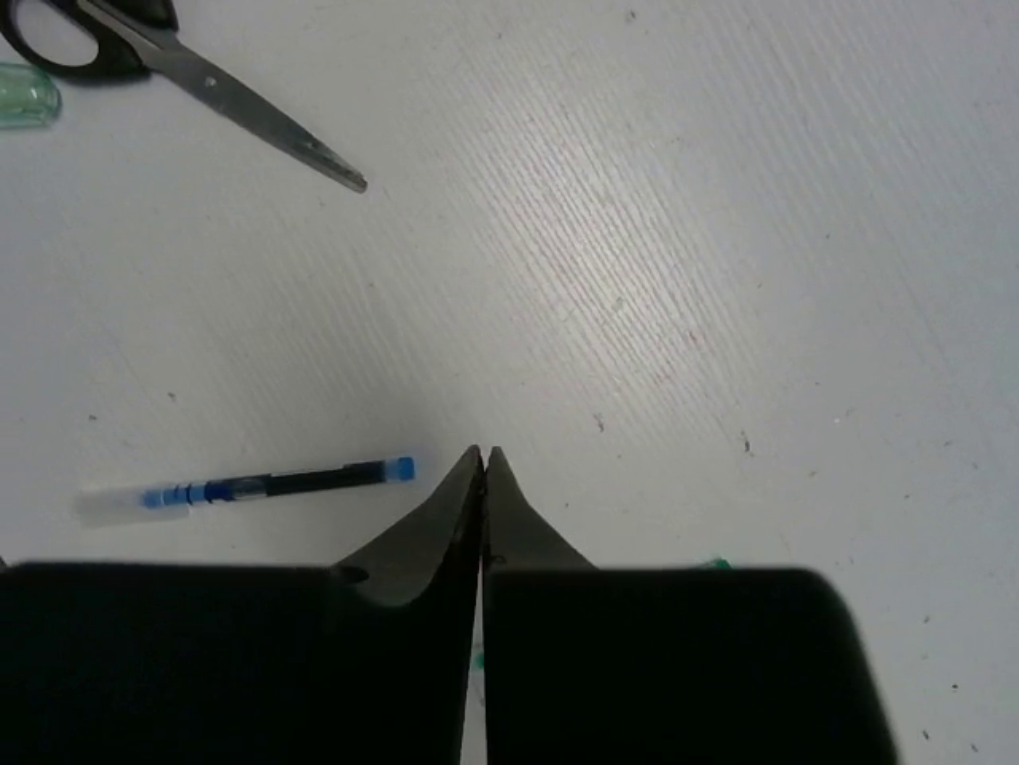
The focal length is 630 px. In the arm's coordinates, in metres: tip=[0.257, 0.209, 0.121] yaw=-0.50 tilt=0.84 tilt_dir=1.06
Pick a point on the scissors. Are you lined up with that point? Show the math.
Scissors: pixel (132, 31)
Going straight down, the gripper lands at: (493, 420)
Error right in the picture ≈ -0.142 m
Error up in the picture ≈ 0.153 m
Picture right, in the arm's axes = (cos(yaw), sin(yaw)) = (cos(-0.50), sin(-0.50)) = (0.878, -0.479)
Picture up, in the arm's axes = (-sin(yaw), cos(yaw)) = (0.479, 0.878)
Move = error right × picture right + error up × picture up = -0.142 × (0.878, -0.479) + 0.153 × (0.479, 0.878) = (-0.051, 0.202) m
Target = tip + move = (0.257, 0.209) + (-0.051, 0.202) = (0.206, 0.411) m
Length of the move = √((-0.051)² + 0.202²) = 0.208 m
Lined up (within 0.02 m)? 0.208 ≥ 0.02, so no
